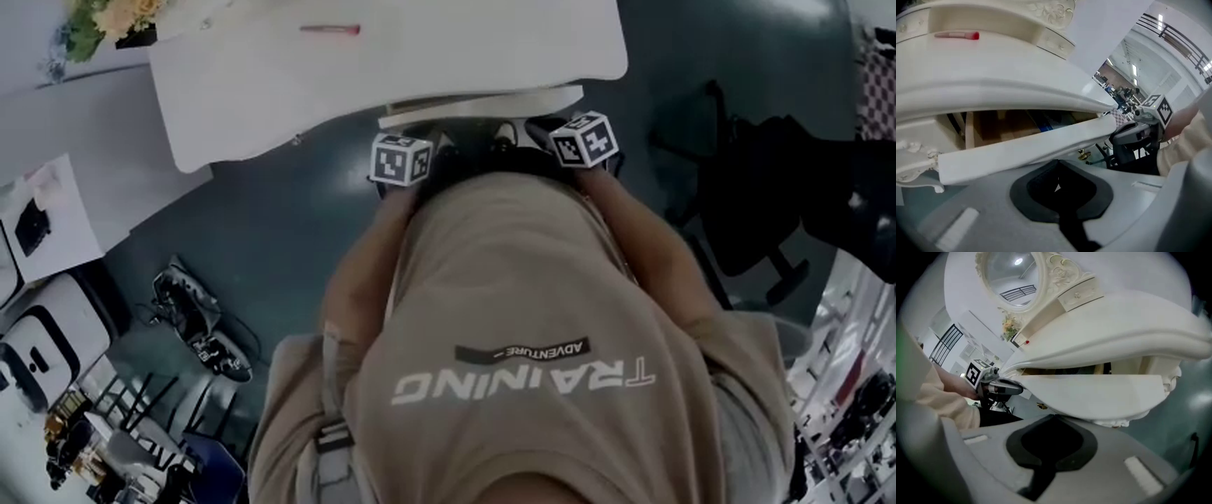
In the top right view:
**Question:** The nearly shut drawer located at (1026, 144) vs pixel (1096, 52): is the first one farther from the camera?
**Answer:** no

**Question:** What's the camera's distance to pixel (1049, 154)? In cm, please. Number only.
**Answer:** 10.6

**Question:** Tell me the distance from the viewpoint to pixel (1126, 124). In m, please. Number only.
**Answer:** 0.207

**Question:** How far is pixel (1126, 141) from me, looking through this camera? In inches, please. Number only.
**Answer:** 6.7

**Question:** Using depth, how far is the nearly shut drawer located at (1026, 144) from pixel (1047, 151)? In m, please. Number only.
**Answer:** 0.027

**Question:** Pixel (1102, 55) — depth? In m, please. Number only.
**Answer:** 0.535

